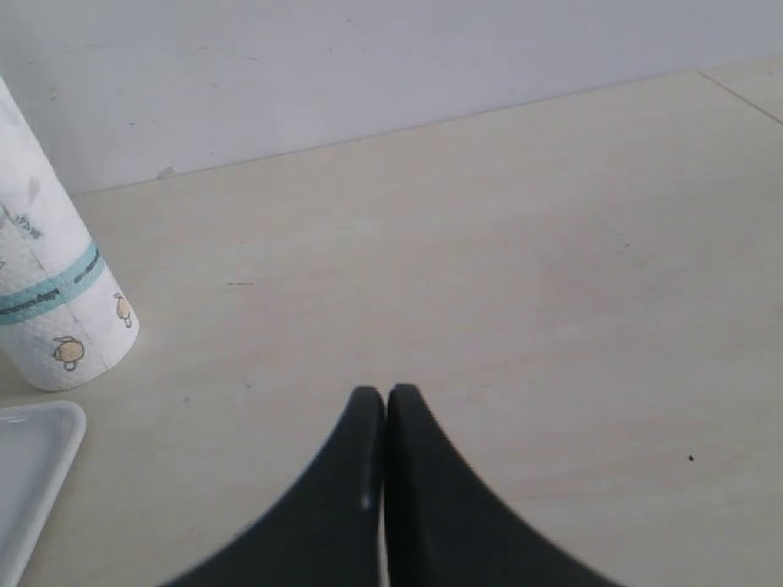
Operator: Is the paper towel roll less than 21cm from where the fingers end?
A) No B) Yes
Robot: A) No
